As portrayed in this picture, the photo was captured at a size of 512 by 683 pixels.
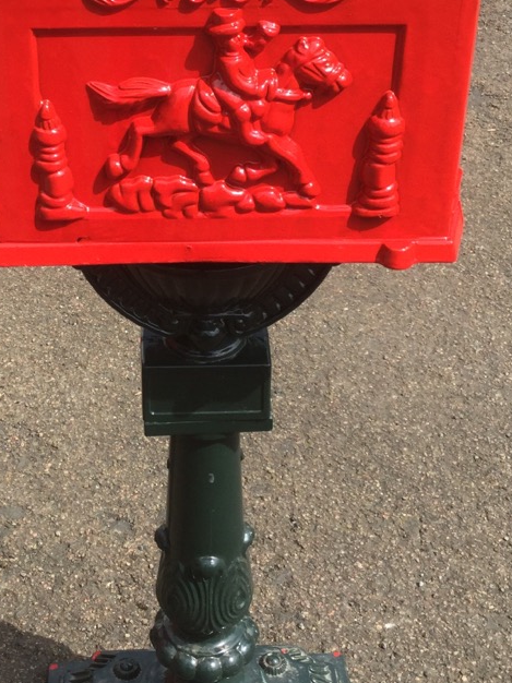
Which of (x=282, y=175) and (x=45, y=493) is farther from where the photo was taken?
(x=45, y=493)

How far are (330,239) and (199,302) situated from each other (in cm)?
29

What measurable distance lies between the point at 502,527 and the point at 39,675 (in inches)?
44.8

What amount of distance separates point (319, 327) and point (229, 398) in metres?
1.71

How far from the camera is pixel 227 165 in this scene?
163 cm

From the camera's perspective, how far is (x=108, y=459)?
3.17m

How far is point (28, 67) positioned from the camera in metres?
1.53

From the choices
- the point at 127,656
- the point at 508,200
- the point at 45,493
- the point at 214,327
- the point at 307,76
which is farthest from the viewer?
the point at 508,200

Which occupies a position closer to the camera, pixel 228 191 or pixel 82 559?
pixel 228 191

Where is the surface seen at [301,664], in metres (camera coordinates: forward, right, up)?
(2.53, 0.09, -0.63)

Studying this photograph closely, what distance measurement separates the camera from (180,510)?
85.1 inches

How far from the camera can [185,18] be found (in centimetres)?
150

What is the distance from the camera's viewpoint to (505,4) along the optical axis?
5759mm

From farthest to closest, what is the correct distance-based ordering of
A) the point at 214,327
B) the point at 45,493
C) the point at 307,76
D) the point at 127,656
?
the point at 45,493 > the point at 127,656 > the point at 214,327 > the point at 307,76

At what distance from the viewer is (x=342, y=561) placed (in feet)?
9.61

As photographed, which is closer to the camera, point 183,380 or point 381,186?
point 381,186

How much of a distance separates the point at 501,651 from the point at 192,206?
4.88ft

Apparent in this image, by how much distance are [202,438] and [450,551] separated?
1096 millimetres

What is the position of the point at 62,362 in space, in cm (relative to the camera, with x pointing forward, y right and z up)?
(348, -54, -6)

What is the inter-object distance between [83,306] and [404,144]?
7.26 ft

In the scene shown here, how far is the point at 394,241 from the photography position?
5.63ft

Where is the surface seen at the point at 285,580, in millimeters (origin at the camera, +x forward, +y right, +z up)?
(2872, 63, -536)

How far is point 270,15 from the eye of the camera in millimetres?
1501
